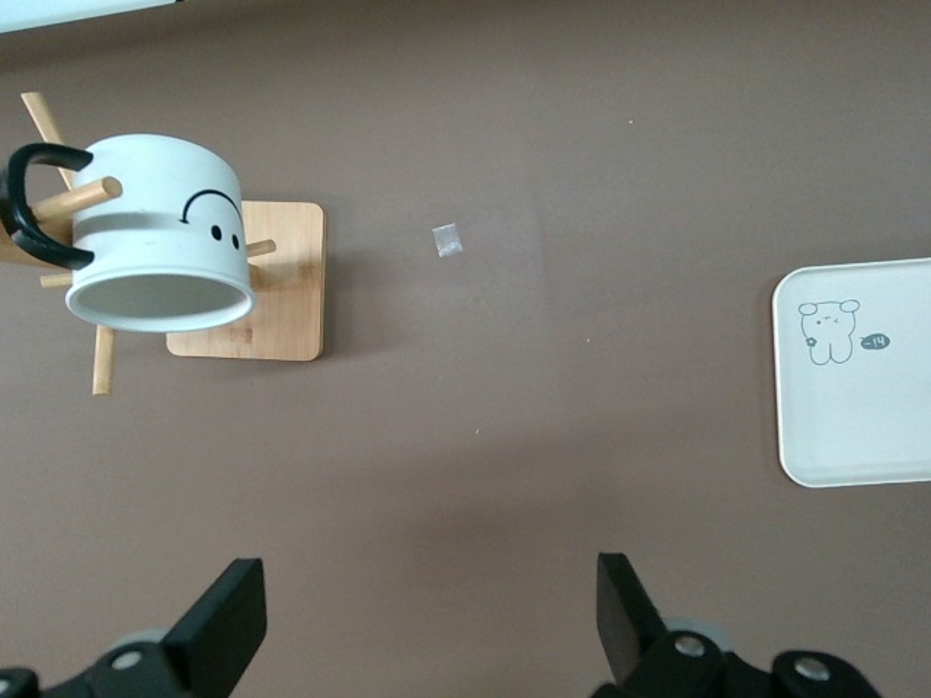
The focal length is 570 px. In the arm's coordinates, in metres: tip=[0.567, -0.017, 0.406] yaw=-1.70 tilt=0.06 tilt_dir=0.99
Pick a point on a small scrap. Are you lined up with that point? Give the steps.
Small scrap: at (448, 240)
Going straight down, the gripper lands at: (482, 391)
Offset right in the image ≈ -0.032 m
Offset up in the image ≈ 0.152 m
Image right, in the arm's axes = (cos(yaw), sin(yaw)) = (cos(-1.70), sin(-1.70)) = (-0.129, -0.992)
Image up, in the arm's axes = (-sin(yaw), cos(yaw)) = (0.992, -0.129)
Move = offset right × image right + offset up × image up = -0.032 × (-0.129, -0.992) + 0.152 × (0.992, -0.129) = (0.155, 0.012) m
Goal = tip + move = (0.567, -0.017) + (0.155, 0.012) = (0.722, -0.005) m
Length of the move = √(0.155² + 0.012²) = 0.155 m
Lined up (within 0.02 m)? 0.155 ≥ 0.02, so no
